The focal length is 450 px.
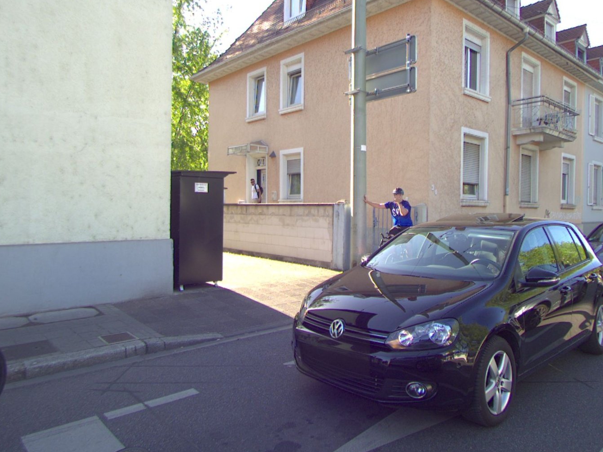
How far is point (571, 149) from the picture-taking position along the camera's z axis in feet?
63.9

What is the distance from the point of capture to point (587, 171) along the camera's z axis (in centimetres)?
2104

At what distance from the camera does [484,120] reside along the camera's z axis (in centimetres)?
1416

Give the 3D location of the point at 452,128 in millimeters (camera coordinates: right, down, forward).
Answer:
(4345, -2723, 12945)

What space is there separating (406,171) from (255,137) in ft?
24.2

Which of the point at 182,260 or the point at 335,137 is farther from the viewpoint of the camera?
the point at 335,137

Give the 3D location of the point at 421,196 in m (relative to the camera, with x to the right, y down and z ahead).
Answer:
(3.29, -0.80, 12.45)

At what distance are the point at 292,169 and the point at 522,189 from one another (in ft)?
27.0

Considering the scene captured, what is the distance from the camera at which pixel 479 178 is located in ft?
47.6

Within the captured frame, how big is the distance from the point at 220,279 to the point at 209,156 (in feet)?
44.2

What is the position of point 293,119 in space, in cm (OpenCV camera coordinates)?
(-29, -374, 1620)

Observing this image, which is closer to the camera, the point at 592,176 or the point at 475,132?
the point at 475,132

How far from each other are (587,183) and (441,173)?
41.3 ft

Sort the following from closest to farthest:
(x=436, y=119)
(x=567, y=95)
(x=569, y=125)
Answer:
1. (x=436, y=119)
2. (x=569, y=125)
3. (x=567, y=95)

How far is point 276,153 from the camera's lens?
668 inches

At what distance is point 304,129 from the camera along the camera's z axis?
15795 mm

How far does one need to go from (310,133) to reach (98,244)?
1038cm

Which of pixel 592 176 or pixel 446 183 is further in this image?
pixel 592 176

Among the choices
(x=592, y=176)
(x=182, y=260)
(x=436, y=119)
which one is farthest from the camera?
(x=592, y=176)

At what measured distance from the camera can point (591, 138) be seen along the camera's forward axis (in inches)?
841

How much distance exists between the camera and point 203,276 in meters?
7.61

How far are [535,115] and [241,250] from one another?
12.5 meters

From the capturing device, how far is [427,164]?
12.3m
